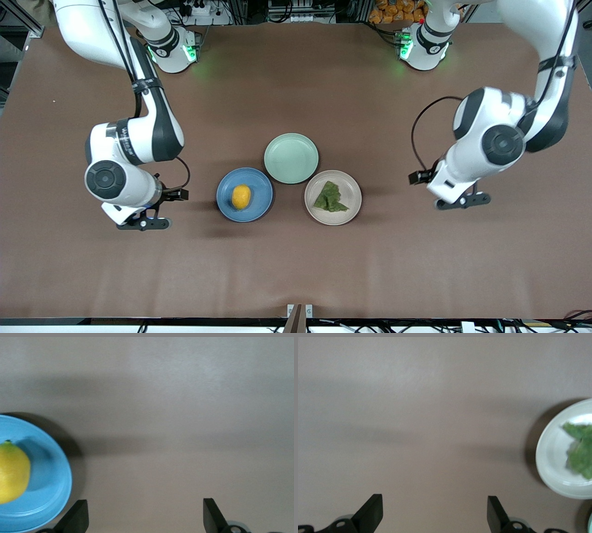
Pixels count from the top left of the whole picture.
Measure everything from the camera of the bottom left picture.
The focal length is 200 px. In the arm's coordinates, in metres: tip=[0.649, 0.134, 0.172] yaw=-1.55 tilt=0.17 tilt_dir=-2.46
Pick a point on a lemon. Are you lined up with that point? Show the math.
Lemon: at (10, 472)
Going straight down, the gripper lands at: (140, 440)
Offset right in the image ≈ -0.178 m
Offset up in the image ≈ -0.020 m
Image right, in the arm's axes = (cos(yaw), sin(yaw)) = (cos(-1.55), sin(-1.55)) = (0.021, -1.000)
Image up, in the arm's axes = (-sin(yaw), cos(yaw)) = (1.000, 0.021)
Move = offset right * image right + offset up * image up = -0.178 * (0.021, -1.000) + (-0.020) * (1.000, 0.021) = (-0.024, 0.178) m
New position = tip + move = (0.649, 0.134) + (-0.024, 0.178) = (0.625, 0.312) m
Distance to move = sqrt((-0.024)^2 + 0.178^2) = 0.180 m
Lined up (within 0.02 m)? 0.180 >= 0.02, so no
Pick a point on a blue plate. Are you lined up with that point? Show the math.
Blue plate: at (51, 494)
Going straight down, the gripper lands at: (140, 440)
Offset right in the image ≈ -0.151 m
Offset up in the image ≈ -0.083 m
Image right, in the arm's axes = (cos(yaw), sin(yaw)) = (cos(-1.55), sin(-1.55)) = (0.021, -1.000)
Image up, in the arm's axes = (-sin(yaw), cos(yaw)) = (1.000, 0.021)
Move = offset right * image right + offset up * image up = -0.151 * (0.021, -1.000) + (-0.083) * (1.000, 0.021) = (-0.086, 0.149) m
New position = tip + move = (0.649, 0.134) + (-0.086, 0.149) = (0.563, 0.283) m
Distance to move = sqrt((-0.086)^2 + 0.149^2) = 0.172 m
Lined up (within 0.02 m)? 0.172 >= 0.02, so no
